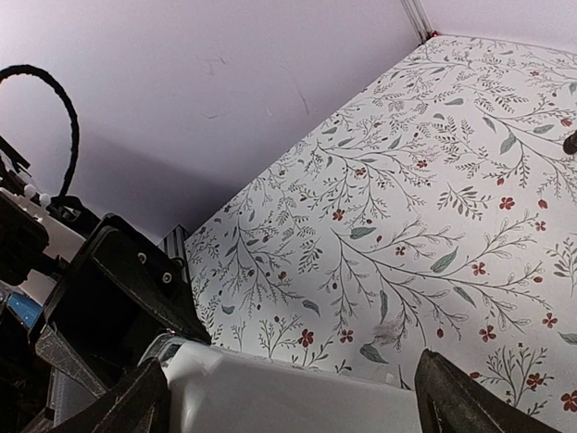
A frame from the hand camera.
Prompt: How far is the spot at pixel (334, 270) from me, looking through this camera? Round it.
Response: Close to 35 cm.

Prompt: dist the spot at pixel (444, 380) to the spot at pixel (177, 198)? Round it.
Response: Estimated: 64 cm.

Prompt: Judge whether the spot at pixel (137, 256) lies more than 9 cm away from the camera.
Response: Yes.

